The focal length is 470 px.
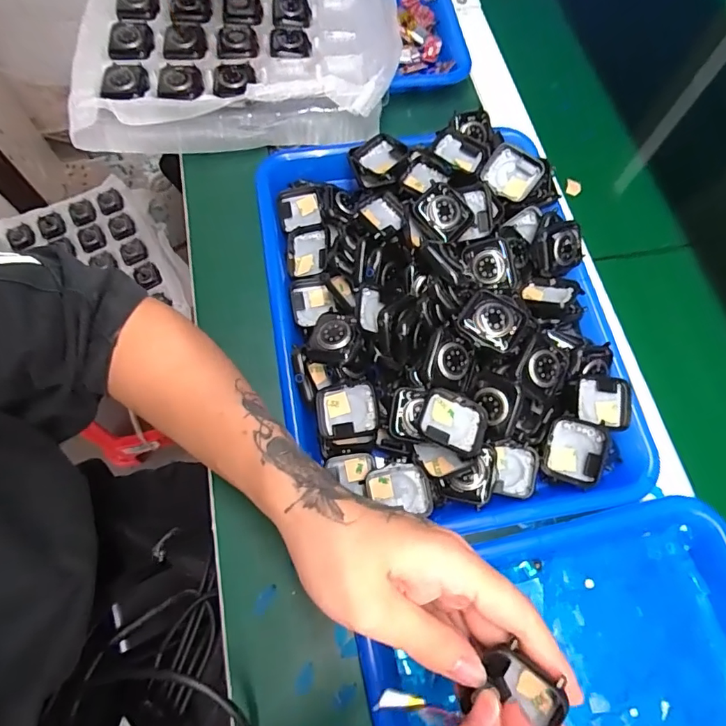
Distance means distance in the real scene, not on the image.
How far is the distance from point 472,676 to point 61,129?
1.521m

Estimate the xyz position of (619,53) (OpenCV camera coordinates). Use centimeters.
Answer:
(38.0, -45.9, 70.2)

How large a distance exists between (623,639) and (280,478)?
24.7cm

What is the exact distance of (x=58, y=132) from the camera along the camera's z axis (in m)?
1.255

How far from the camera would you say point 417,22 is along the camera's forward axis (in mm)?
490

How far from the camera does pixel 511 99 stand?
0.647 meters

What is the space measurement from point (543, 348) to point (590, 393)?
50mm

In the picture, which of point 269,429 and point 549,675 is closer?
point 549,675

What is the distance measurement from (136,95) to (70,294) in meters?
0.217

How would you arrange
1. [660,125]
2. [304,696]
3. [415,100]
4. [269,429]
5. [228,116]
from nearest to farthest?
[269,429]
[304,696]
[228,116]
[415,100]
[660,125]

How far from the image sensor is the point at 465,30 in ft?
1.777

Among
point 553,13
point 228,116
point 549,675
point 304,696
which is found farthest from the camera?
point 553,13

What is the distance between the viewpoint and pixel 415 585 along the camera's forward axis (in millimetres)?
214

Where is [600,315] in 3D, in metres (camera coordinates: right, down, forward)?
(0.190, -0.038, 0.379)

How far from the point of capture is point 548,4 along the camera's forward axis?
0.619 meters

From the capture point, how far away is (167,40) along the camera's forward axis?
0.443m

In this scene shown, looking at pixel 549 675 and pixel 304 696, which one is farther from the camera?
pixel 304 696

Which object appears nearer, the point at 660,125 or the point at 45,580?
the point at 45,580

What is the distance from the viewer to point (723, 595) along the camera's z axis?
0.314 m

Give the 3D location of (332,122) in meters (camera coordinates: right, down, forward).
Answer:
(-0.027, -0.214, 0.421)

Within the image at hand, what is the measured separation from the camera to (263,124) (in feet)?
1.396

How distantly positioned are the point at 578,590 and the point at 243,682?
0.728 feet

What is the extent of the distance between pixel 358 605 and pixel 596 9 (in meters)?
0.784
